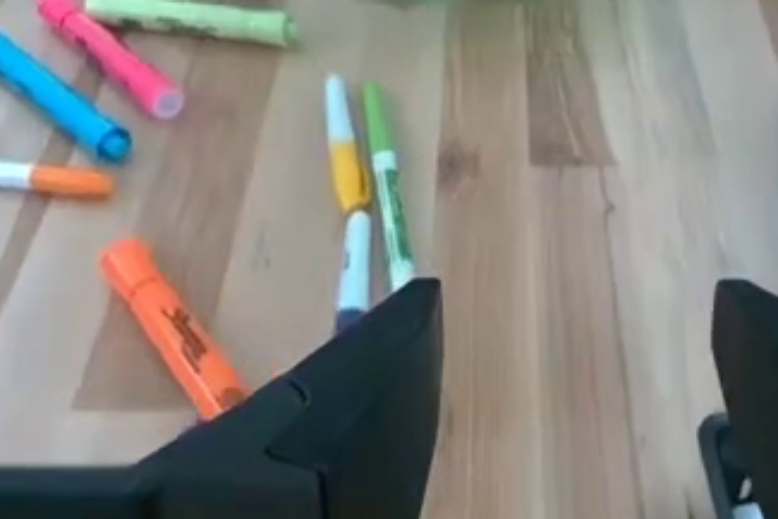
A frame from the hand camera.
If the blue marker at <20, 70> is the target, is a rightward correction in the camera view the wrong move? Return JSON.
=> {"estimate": "yes"}
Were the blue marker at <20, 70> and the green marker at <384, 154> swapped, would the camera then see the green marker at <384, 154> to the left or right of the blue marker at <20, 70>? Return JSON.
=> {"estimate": "left"}
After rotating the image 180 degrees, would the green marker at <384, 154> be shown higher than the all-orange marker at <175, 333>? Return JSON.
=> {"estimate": "no"}
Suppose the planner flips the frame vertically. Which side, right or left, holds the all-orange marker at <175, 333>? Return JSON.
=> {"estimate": "left"}
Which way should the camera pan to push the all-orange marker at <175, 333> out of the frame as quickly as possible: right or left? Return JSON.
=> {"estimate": "right"}
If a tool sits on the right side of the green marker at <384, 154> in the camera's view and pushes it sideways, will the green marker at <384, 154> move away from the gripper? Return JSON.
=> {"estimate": "yes"}
